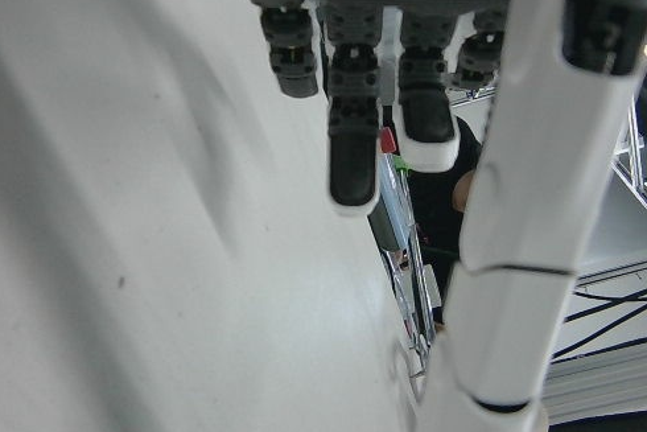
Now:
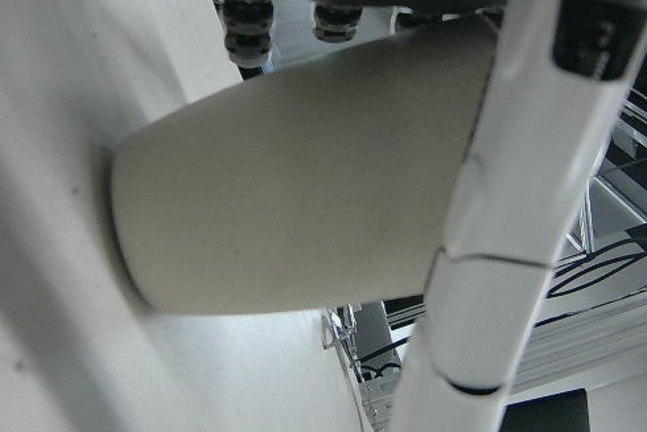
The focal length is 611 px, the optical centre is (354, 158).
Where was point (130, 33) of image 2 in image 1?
[196, 82]
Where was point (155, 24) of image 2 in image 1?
[226, 61]
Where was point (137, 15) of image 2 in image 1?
[207, 58]
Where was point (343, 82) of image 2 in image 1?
moved
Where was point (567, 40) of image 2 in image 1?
moved
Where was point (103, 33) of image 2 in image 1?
[166, 93]
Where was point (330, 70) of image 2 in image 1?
moved
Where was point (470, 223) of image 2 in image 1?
moved
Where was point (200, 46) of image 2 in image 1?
hidden
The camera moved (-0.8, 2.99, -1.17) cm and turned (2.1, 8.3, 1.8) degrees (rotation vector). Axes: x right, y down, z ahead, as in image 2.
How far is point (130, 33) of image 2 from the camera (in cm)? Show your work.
In image 1: (196, 82)
Lens distortion: small
Without the rotation = (196, 82) rotated by (-2.1, -8.3, -1.8) degrees = (96, 108)
Parallax in y = 108 - 33 = 75 px
Pixels from centre = 108 - 158 = -50 px
Depth = (focal length * move down - pixels from centre * move ahead) / parallax = (611 * 2.99 - (-50) * (-1.17)) / 75 = (1826.89 - 58.5) / 75 = 1768.39 / 75 = 23.6 cm
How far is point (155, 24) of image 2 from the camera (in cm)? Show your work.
In image 1: (226, 61)
Lens distortion: small
Without the rotation = (226, 61) rotated by (-2.1, -8.3, -1.8) degrees = (128, 86)
Parallax in y = 86 - 24 = 62 px
Pixels from centre = 86 - 158 = -72 px
Depth = (focal length * move down - pixels from centre * move ahead) / parallax = (611 * 2.99 - (-72) * (-1.17)) / 62 = (1826.89 - 84.24) / 62 = 1742.65 / 62 = 28.1 cm
